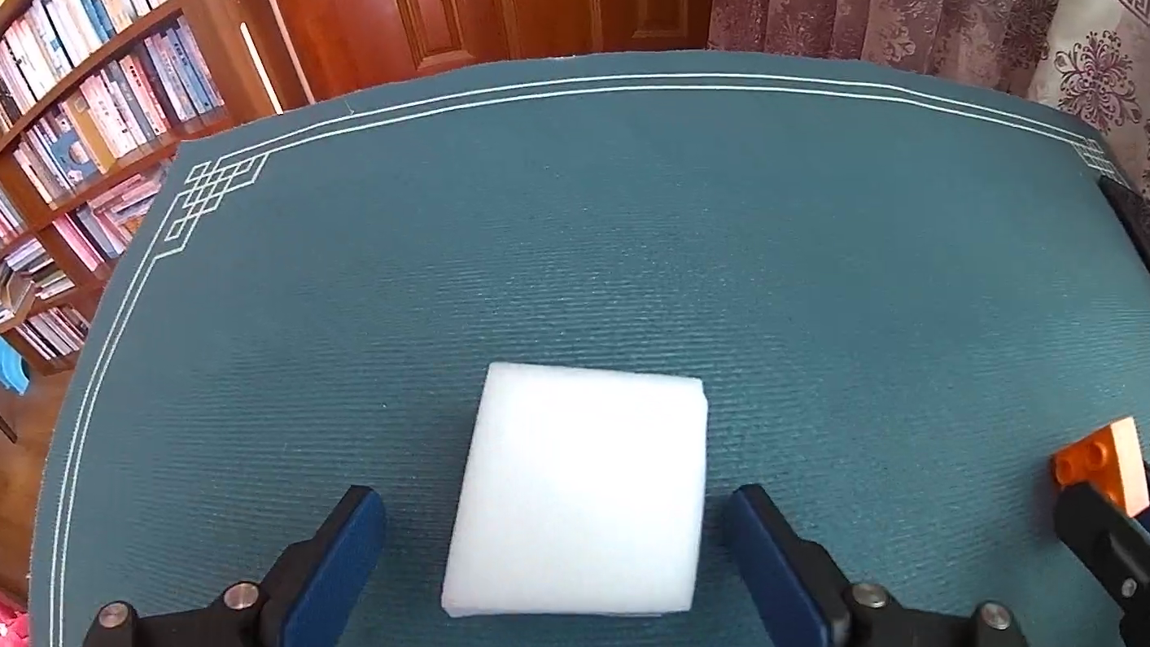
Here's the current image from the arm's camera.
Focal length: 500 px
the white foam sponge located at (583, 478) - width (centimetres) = 4.8
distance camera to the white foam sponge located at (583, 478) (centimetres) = 9.6
